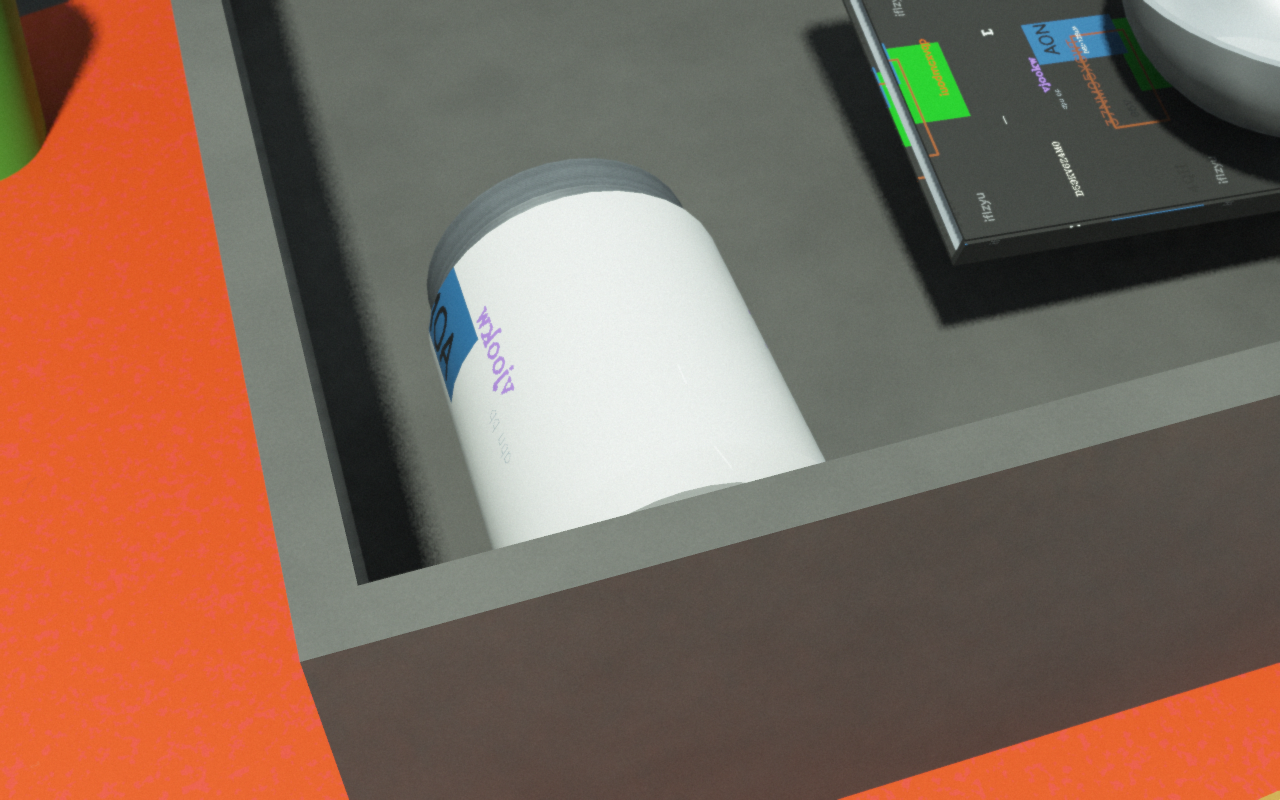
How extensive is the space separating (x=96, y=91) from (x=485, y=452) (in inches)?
11.13

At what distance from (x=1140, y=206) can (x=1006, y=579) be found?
0.150 m

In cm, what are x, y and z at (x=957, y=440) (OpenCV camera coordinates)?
(6.0, 0.8, 28.9)

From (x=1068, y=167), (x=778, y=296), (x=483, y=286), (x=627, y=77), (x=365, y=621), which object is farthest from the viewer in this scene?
(x=627, y=77)

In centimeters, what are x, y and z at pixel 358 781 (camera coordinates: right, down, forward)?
(-5.4, 7.4, 29.5)

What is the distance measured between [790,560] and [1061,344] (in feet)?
0.690

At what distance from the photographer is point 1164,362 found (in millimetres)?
458

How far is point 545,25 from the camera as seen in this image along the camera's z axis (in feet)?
1.888

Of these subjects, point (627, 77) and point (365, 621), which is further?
point (627, 77)

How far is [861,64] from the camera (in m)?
0.556

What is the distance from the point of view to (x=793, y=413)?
361mm

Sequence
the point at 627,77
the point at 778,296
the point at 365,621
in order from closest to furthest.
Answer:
the point at 365,621
the point at 778,296
the point at 627,77

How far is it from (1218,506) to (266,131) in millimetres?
353

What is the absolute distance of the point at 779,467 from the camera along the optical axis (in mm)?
342

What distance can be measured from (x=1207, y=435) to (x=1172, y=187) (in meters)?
0.146

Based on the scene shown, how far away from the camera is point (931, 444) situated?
0.947 ft

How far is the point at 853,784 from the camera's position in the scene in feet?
1.204

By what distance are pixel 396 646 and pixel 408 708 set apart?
21 millimetres

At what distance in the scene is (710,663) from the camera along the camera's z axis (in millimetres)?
303

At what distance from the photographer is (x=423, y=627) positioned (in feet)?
0.867

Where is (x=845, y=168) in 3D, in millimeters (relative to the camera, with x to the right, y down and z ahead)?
(70, -79, 519)

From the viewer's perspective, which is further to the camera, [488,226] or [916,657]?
[488,226]
